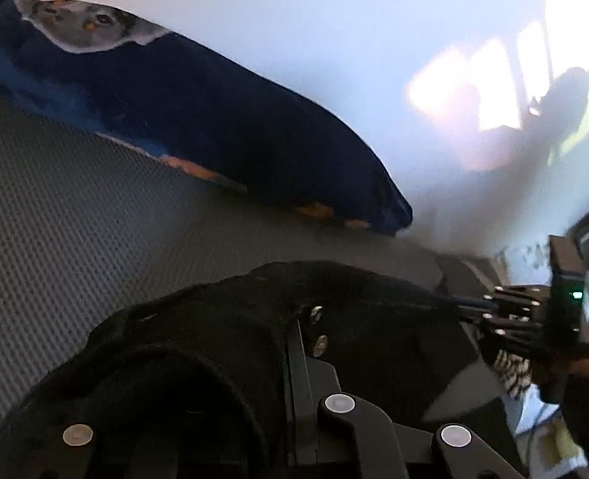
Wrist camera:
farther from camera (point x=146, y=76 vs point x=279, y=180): point x=279, y=180
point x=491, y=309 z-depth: 0.40 metres
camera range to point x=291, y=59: 0.40 metres
